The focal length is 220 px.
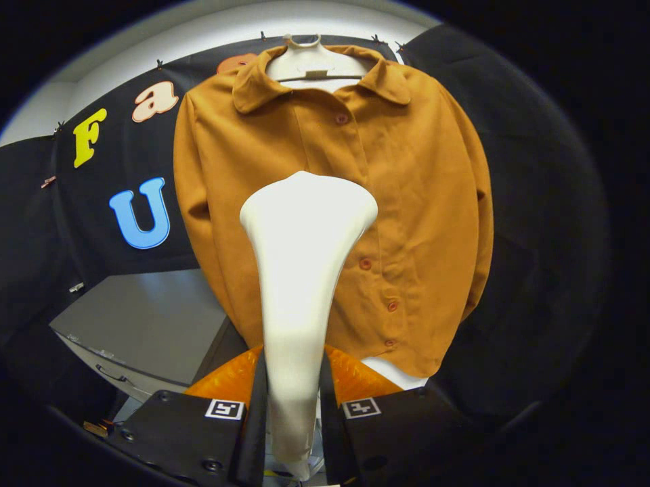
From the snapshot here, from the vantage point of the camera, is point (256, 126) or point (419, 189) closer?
point (256, 126)

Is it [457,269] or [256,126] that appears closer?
[256,126]

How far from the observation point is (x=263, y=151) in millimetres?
233

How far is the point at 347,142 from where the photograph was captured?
9.17 inches

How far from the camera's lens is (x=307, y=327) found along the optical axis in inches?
4.36

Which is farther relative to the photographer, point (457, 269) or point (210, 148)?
point (457, 269)

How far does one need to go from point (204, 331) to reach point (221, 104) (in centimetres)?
35.2

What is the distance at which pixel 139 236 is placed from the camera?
0.711 metres

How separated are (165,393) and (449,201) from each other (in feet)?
1.093

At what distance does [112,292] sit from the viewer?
1.149 feet

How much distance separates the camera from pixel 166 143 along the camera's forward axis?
620mm

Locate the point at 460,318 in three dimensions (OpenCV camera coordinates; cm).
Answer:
(23.2, 13.7, 30.2)

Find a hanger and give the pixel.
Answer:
(307,59)

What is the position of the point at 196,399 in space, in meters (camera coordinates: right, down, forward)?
(-0.047, 0.070, 0.053)

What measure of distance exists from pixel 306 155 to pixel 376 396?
0.257 metres

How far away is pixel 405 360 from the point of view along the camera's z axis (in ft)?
1.012

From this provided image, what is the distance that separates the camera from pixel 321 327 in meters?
0.116

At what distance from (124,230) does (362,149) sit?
102.2cm
